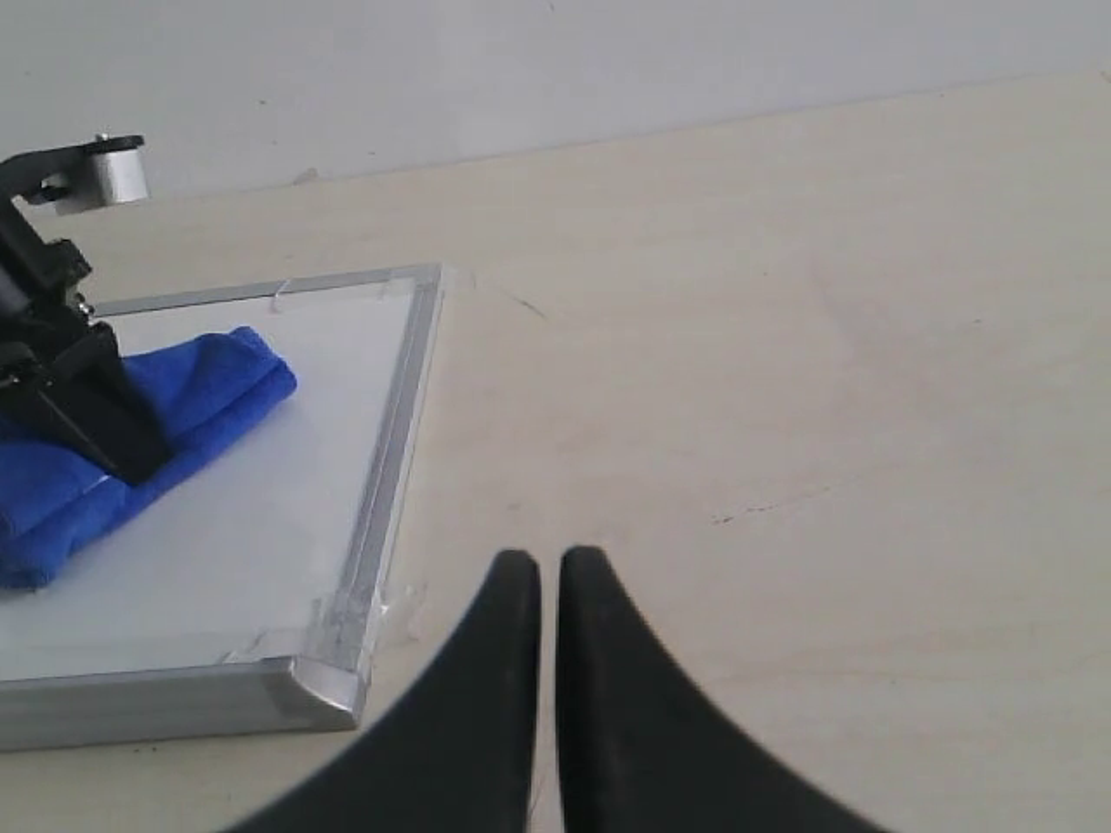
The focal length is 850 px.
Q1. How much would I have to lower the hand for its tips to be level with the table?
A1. The tips are 16.4 cm up.

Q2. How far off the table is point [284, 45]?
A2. Its height is 9.9 cm.

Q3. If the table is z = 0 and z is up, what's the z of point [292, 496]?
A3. It's 0.0 cm up.

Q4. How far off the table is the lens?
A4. It's 26.2 cm up.

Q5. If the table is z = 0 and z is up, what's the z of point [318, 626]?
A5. Its height is 0.0 cm.

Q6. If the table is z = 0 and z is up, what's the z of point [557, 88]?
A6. It's 4.1 cm up.

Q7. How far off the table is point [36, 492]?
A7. Its height is 3.8 cm.

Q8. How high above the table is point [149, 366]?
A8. It's 4.6 cm up.

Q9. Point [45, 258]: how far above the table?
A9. It's 11.9 cm up.

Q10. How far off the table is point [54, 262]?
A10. It's 11.6 cm up.

